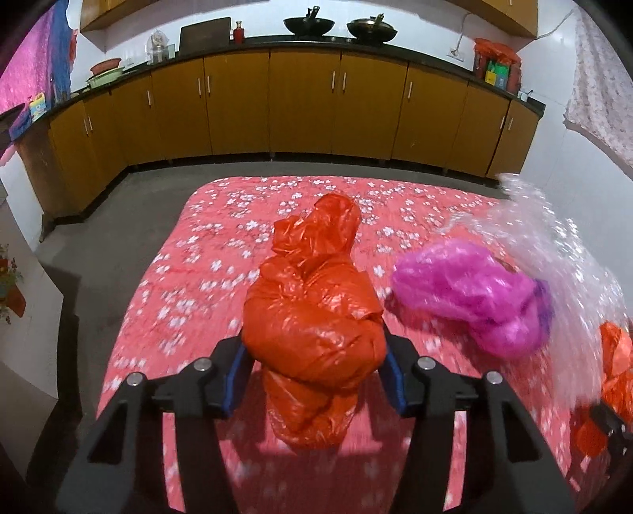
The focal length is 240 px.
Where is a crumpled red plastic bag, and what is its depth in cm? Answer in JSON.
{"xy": [313, 312], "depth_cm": 8.5}
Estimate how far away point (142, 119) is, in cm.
107.0
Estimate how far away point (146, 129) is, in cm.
113.4
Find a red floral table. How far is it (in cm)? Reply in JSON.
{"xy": [190, 285], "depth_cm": 17.2}
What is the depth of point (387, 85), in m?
1.053
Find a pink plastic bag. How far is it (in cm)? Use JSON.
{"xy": [475, 297], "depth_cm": 11.9}
